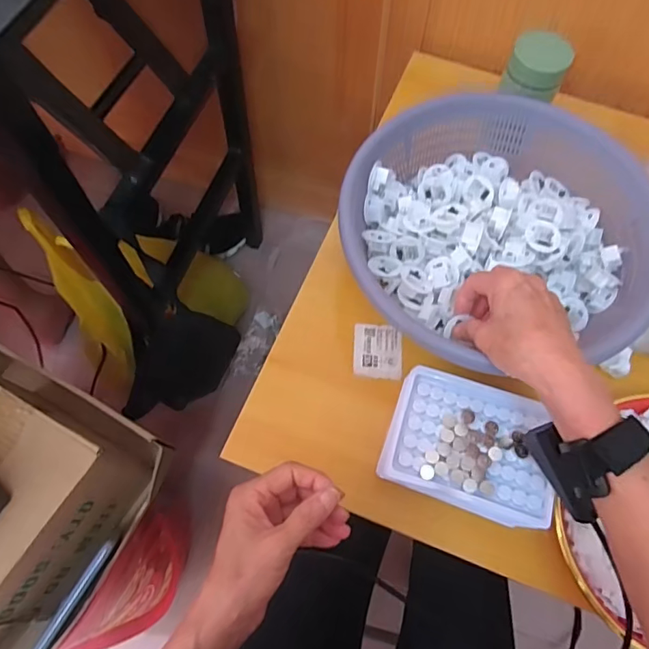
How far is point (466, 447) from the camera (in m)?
0.392
